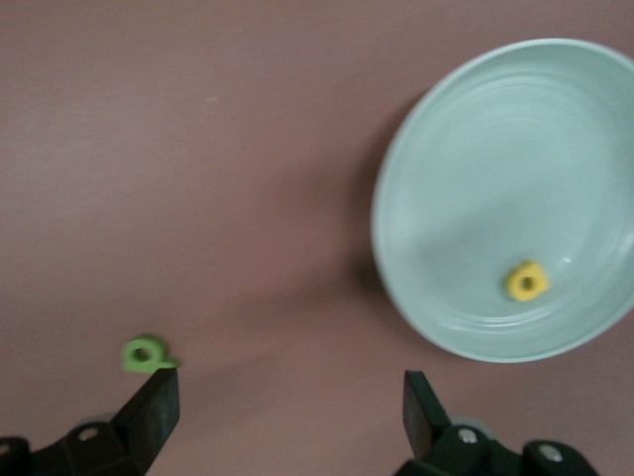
* **farther object (point [81, 132] | point [602, 220]):** Point [602, 220].
* **farther object (point [560, 359] | point [255, 136]):** Point [560, 359].
* **point-to-point distance point [241, 138]–point [536, 342]:** 239 mm.
* **range to point [508, 182]:** 249 mm.
